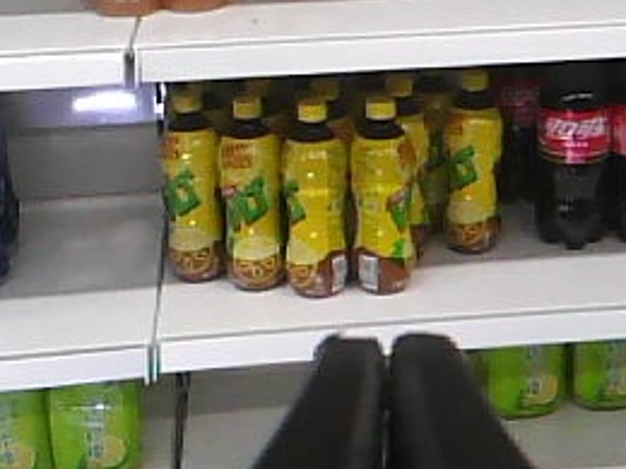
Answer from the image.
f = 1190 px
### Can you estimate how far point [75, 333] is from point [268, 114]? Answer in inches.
11.3 inches.

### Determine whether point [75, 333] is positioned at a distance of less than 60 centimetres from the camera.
No.

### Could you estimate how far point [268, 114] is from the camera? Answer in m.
1.212 metres.

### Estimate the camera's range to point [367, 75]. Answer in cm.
120.8 centimetres.

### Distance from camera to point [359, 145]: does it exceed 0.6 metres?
Yes.

